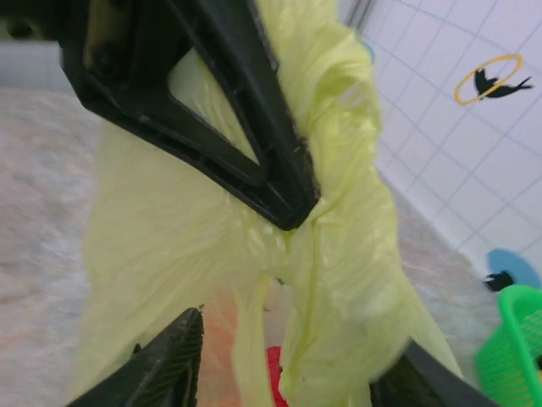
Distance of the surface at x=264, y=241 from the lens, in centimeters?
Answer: The camera is 9.3 cm from the surface at x=264, y=241.
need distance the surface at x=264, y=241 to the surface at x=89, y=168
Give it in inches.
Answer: About 17.0 in, straight-line.
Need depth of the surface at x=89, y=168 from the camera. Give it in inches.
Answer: Its depth is about 17.5 in.
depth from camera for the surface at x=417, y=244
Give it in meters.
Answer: The depth is 0.549 m.
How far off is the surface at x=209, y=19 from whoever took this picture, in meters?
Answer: Roughly 0.064 m from the viewpoint.
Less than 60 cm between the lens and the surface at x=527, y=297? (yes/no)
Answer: Yes.
